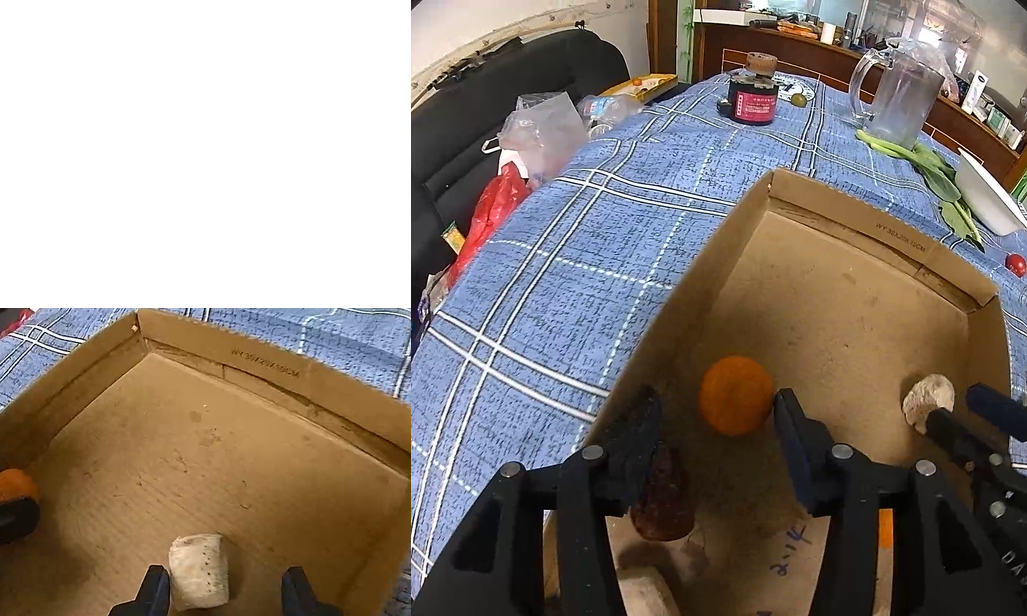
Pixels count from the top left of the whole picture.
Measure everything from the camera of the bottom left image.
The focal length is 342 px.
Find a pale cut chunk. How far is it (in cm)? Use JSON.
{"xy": [199, 572], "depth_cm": 12.0}
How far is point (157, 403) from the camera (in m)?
0.204
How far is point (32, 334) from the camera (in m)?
0.266
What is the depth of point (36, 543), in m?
0.161
